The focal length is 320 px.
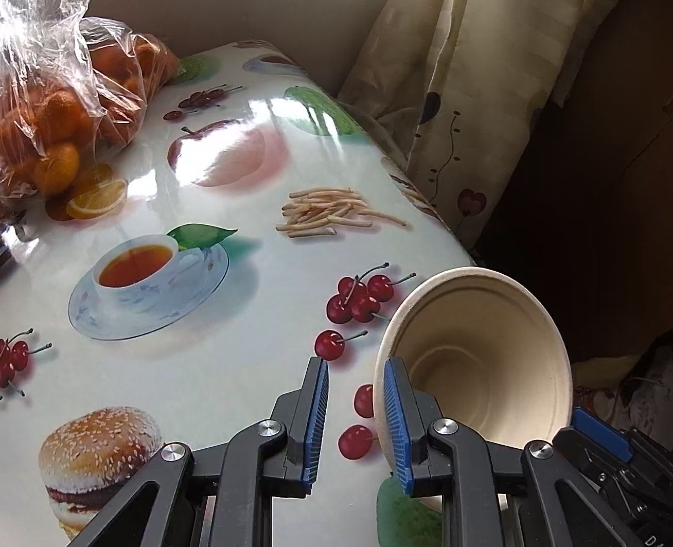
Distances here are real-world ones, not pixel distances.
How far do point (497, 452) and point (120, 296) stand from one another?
198 millimetres

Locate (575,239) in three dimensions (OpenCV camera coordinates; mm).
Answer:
(603, -94, 632)

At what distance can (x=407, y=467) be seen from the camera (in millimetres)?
68

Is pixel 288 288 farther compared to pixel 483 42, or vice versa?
pixel 483 42

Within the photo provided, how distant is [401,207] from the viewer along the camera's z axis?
0.244 meters

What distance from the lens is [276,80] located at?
0.971ft

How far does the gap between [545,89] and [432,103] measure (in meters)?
0.150

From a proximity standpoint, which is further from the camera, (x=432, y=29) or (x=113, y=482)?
(x=432, y=29)

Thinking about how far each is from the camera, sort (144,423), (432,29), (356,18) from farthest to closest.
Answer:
(356,18), (432,29), (144,423)

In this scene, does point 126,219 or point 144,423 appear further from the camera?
point 126,219

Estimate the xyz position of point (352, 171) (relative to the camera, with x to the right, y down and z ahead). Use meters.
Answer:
(0.012, -0.084, 0.250)

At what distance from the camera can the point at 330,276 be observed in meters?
0.202

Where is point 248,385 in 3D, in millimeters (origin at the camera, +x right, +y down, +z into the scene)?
(-48, 59, 157)

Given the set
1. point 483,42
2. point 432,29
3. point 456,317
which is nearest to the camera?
point 456,317

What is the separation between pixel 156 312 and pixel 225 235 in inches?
2.66

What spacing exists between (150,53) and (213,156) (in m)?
0.136

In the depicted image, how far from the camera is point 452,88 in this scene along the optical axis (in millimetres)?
309

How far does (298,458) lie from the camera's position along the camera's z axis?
71mm

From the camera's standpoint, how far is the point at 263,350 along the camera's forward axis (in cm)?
16.9

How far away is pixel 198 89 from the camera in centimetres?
27.4

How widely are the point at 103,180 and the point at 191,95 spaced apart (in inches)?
5.39

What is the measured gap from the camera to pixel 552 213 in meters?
0.664

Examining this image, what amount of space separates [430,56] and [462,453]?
51.1 centimetres
